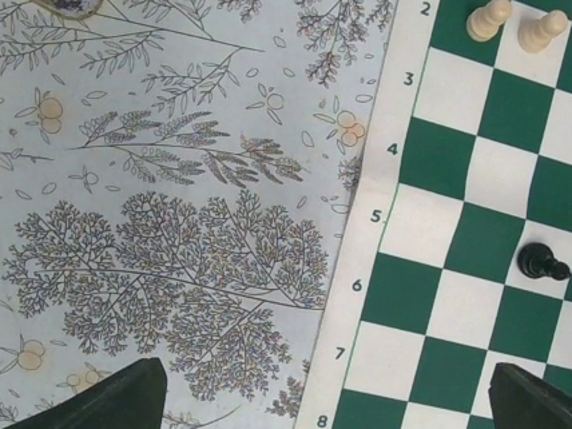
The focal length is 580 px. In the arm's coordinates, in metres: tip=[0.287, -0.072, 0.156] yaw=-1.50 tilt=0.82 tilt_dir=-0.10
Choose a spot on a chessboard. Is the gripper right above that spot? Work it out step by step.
Chessboard: at (521, 157)
Spot straight below the gripper: (280, 317)
Gap right in the picture ≈ 0.130 m
Gap up in the picture ≈ 0.086 m
Picture right, in the arm's axes = (cos(yaw), sin(yaw)) = (cos(-1.50), sin(-1.50)) = (0.071, -0.997)
Picture up, in the arm's axes = (-sin(yaw), cos(yaw)) = (0.997, 0.071)
Move = gap right × picture right + gap up × picture up = 0.130 × (0.071, -0.997) + 0.086 × (0.997, 0.071) = (0.095, -0.124) m
Target = tip + move = (0.287, -0.072) + (0.095, -0.124) = (0.382, -0.196) m
Length of the move = √(0.095² + (-0.124)²) = 0.156 m
Lined up (within 0.02 m)? 0.156 ≥ 0.02, so no
